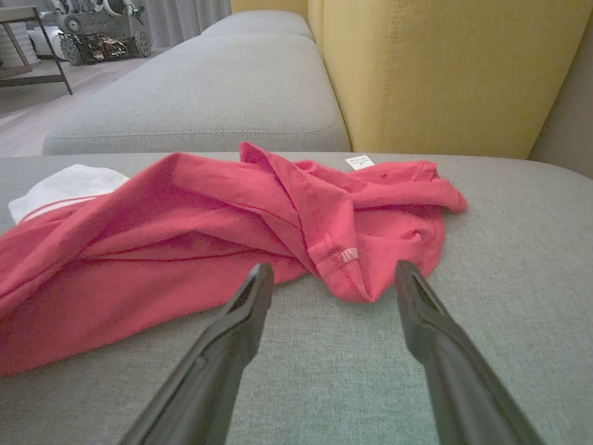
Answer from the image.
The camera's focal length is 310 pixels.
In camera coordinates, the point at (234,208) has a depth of 0.180 m.
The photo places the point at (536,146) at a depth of 0.508 m.
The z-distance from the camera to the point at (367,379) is 0.147 m.
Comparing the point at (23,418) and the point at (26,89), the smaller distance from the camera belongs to the point at (23,418).
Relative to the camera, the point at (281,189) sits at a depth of 0.190 m.
